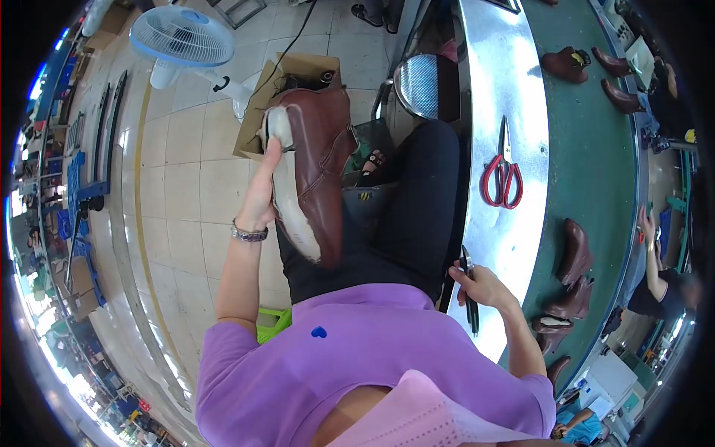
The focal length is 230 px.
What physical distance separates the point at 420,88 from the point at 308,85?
21.13 inches

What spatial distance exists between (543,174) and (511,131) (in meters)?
0.133

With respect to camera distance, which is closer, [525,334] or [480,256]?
[525,334]

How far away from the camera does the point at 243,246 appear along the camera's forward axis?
30.1 cm

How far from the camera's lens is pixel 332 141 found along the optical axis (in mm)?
275

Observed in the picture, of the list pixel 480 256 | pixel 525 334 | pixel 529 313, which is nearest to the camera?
pixel 525 334

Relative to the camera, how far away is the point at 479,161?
40.4 centimetres

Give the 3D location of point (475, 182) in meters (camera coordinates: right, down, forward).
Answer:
(0.235, -0.088, 0.413)

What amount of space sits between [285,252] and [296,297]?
4.08 inches

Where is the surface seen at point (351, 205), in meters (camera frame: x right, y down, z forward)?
(-0.015, -0.047, 0.530)

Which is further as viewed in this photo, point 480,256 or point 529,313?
point 529,313

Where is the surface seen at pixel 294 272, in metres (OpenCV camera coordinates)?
(-0.133, 0.098, 0.460)

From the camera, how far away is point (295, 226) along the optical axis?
0.978ft

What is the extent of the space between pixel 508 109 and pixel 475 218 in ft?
0.858

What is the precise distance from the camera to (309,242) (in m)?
0.303

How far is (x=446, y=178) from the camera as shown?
44.2 centimetres

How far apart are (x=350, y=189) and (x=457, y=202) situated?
0.245 metres

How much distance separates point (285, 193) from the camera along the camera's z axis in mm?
271

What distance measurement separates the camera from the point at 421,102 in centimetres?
63.5

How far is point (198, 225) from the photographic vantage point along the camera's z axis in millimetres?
1232

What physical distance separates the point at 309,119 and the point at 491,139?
373mm

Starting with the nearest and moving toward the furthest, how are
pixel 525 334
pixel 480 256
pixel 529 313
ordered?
1. pixel 525 334
2. pixel 480 256
3. pixel 529 313
